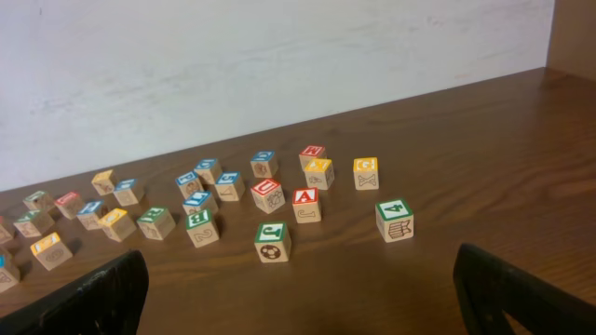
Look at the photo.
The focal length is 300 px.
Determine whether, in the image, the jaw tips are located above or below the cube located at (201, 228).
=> below
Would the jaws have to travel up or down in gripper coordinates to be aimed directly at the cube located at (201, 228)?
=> down
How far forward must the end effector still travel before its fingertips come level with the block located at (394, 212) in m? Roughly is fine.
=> 0.19 meters
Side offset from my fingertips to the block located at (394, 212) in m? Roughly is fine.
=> 0.10 meters to the right
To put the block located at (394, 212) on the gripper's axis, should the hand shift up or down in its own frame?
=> down
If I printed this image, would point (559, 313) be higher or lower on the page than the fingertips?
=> lower
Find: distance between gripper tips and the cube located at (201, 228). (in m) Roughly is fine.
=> 0.28 meters
